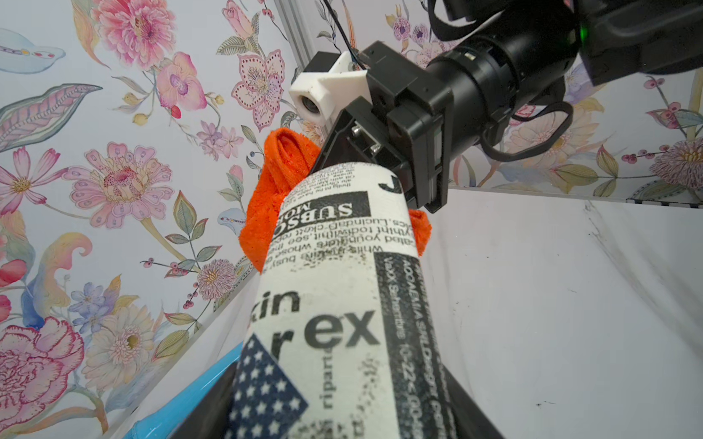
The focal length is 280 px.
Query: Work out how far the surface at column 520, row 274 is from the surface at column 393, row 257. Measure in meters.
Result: about 0.441 meters
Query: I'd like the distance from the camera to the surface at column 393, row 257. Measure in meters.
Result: about 0.088 meters
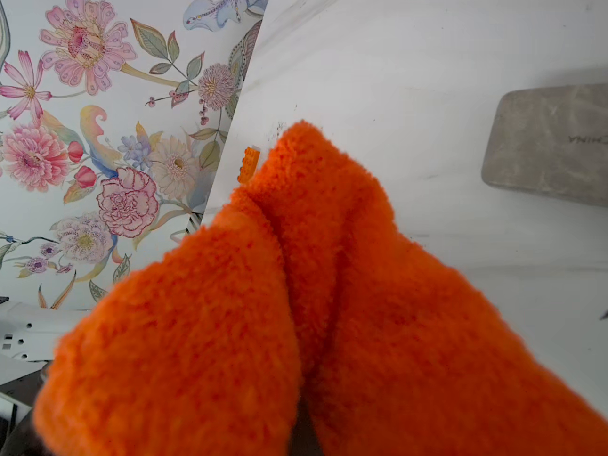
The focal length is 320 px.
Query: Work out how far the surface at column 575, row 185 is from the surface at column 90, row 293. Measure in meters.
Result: about 0.843 meters
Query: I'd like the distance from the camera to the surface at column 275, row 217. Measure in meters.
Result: about 0.087 meters
